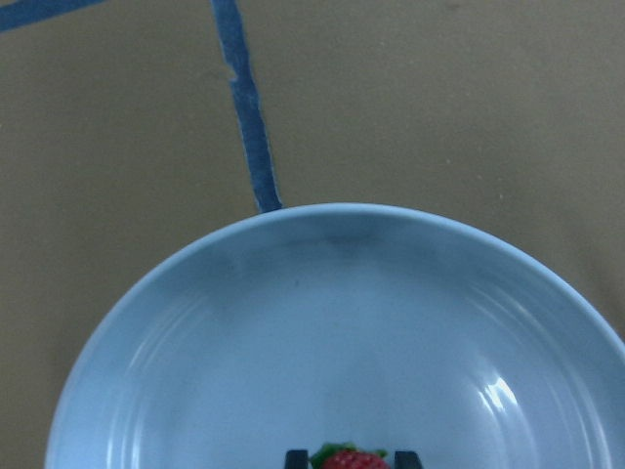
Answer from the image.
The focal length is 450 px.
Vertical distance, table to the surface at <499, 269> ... 19 millimetres
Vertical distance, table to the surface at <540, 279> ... 24 millimetres
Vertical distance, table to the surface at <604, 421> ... 15 millimetres
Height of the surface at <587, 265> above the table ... 0 millimetres
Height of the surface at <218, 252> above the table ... 22 millimetres
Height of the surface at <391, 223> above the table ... 21 millimetres
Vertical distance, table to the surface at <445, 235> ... 23 millimetres
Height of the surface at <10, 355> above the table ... 0 millimetres
